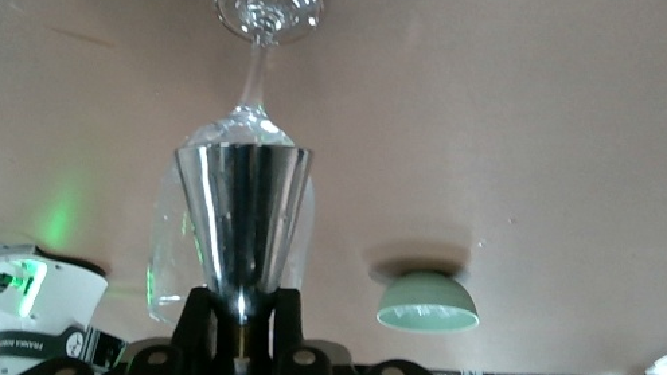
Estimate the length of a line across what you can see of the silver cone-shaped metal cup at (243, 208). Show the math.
True span ~ 4.8 cm
Endpoints: (243, 145), (243, 323)
Span in pixels = 323 - 145 = 178 px
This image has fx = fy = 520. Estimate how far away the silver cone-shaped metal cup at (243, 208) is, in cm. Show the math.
Distance = focal length * true span / span in pixels = 520 * 4.8 / 178 = 14.0 cm
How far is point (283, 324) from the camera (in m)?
0.14
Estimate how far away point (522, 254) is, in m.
0.62
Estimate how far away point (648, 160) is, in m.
0.43
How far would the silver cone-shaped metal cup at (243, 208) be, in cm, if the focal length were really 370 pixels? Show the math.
Distance = focal length * true span / span in pixels = 370 * 4.8 / 178 = 10.0 cm
